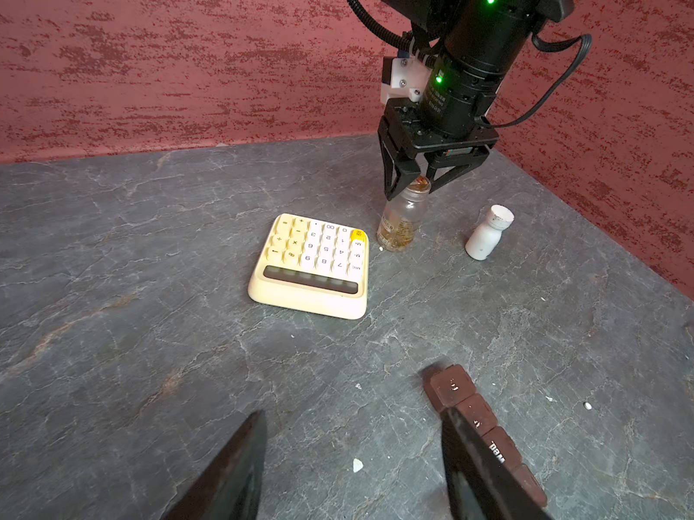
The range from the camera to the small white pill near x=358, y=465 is 240 millimeters.
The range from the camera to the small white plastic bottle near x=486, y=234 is 398 millimeters.
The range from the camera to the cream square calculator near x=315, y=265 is 339 millimeters.
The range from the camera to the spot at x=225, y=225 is 381 millimeters.
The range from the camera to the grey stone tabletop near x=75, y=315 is 276 millimeters.
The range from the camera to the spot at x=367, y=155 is 562 millimeters.
